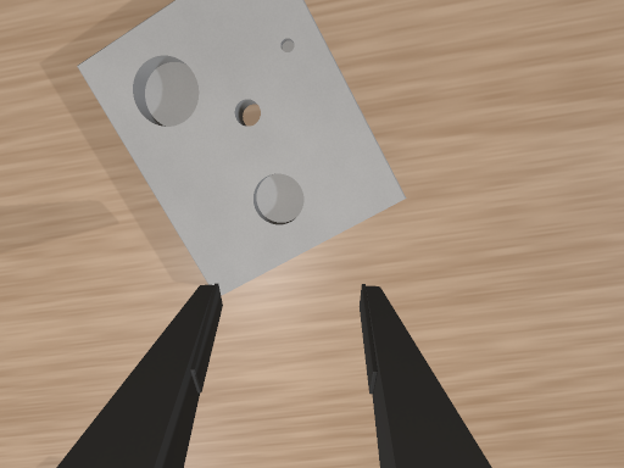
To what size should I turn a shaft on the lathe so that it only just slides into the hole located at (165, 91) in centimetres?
3
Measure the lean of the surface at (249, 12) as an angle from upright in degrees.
90
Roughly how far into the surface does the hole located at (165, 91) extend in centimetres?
1
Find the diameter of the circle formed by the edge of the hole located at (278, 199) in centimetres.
2
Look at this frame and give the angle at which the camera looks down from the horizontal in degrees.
79
